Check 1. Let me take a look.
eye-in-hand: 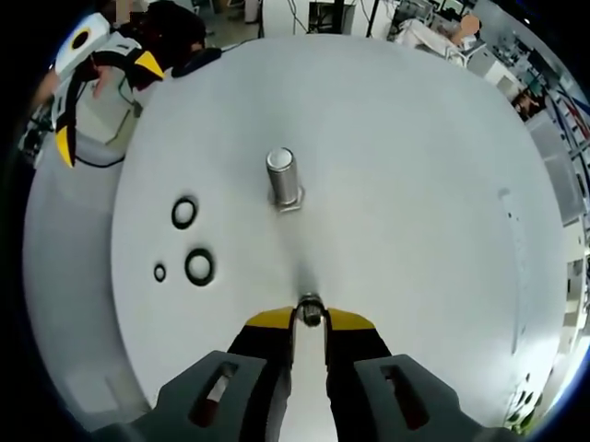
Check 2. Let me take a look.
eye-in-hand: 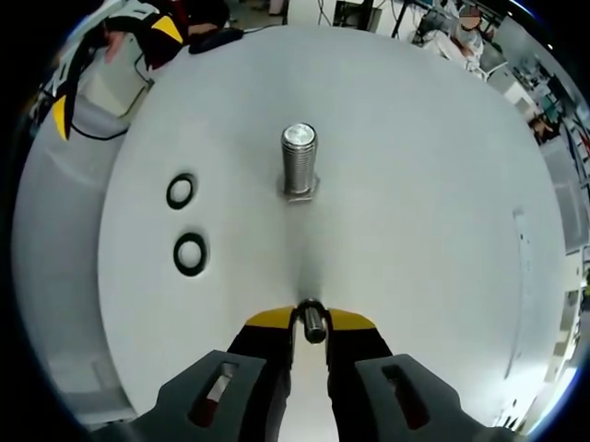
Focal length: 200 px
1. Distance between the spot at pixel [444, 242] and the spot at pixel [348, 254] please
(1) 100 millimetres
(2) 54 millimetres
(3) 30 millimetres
(1) 100 millimetres
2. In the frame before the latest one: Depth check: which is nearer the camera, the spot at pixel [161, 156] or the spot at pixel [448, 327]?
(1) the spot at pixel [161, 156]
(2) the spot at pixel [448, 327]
(2) the spot at pixel [448, 327]
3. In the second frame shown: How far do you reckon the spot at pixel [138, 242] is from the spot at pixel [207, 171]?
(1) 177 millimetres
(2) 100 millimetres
(2) 100 millimetres
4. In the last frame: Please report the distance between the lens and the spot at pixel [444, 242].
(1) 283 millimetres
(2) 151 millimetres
(2) 151 millimetres
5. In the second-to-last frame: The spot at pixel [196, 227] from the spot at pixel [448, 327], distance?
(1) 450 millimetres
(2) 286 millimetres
(2) 286 millimetres
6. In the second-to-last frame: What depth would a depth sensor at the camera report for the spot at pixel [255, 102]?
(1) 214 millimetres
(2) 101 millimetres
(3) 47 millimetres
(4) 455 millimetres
(1) 214 millimetres
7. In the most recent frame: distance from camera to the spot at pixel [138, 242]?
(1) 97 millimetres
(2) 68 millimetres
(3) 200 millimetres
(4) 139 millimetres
(4) 139 millimetres
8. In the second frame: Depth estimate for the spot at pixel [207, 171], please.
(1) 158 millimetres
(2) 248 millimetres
(1) 158 millimetres
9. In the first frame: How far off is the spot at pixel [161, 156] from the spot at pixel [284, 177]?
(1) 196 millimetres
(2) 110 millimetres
(1) 196 millimetres
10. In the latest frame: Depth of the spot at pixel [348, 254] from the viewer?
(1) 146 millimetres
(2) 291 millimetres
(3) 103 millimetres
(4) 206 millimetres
(1) 146 millimetres
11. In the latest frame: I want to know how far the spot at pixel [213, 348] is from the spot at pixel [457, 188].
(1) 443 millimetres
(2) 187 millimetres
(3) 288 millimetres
(3) 288 millimetres
